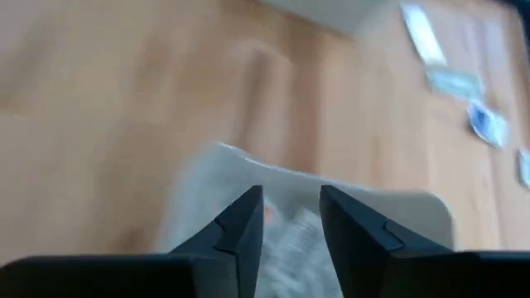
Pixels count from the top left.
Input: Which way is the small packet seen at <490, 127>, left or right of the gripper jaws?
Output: Right.
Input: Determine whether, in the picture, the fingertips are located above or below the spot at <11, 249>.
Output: Above.
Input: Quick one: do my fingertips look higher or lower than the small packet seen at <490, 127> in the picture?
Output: Lower.
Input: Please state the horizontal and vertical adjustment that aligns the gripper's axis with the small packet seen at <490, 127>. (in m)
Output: 0.275m to the right; 0.038m down.
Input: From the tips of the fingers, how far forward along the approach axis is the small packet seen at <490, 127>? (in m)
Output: 0.237m.
